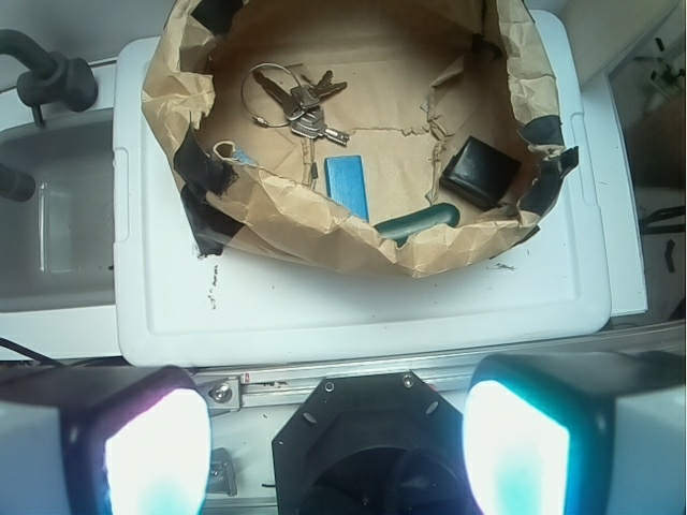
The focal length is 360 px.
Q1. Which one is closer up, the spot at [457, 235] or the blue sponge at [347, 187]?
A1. The spot at [457, 235].

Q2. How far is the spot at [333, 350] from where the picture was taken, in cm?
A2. ~28.2 centimetres.

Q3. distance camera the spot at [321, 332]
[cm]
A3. ~28.4 centimetres.

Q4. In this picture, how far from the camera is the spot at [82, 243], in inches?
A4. ~13.4 inches.

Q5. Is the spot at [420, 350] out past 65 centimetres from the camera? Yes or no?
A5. No.

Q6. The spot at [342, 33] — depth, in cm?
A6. ~29.3 centimetres.

